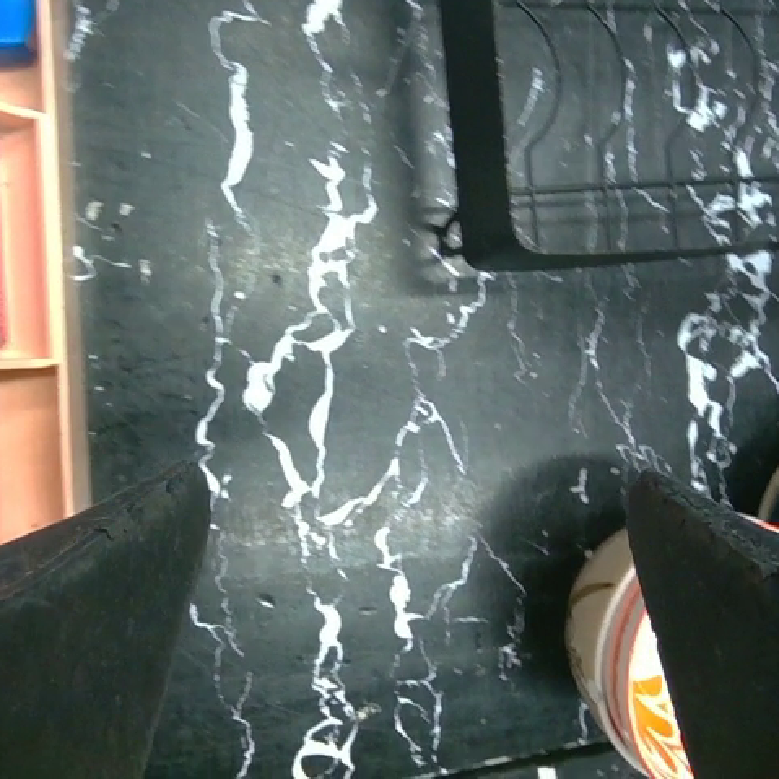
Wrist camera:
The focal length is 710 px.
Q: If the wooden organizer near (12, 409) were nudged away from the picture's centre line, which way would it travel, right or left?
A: left
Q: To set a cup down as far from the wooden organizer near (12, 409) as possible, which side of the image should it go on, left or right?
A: right
